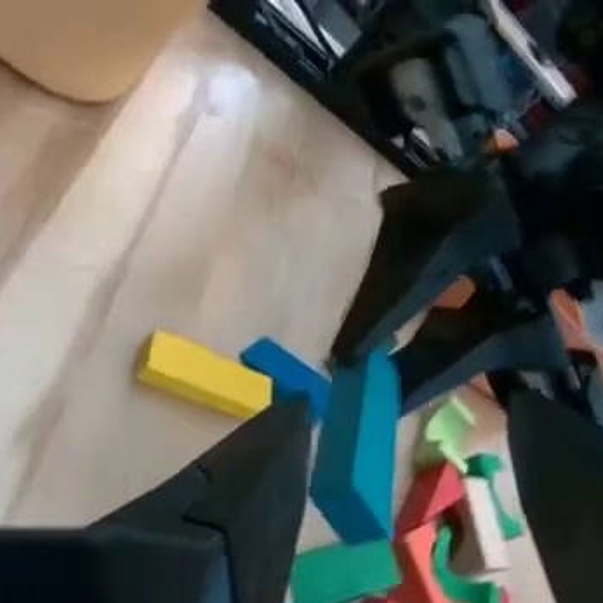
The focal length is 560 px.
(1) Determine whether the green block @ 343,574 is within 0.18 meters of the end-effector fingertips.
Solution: no
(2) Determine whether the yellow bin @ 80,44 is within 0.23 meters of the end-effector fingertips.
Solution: no
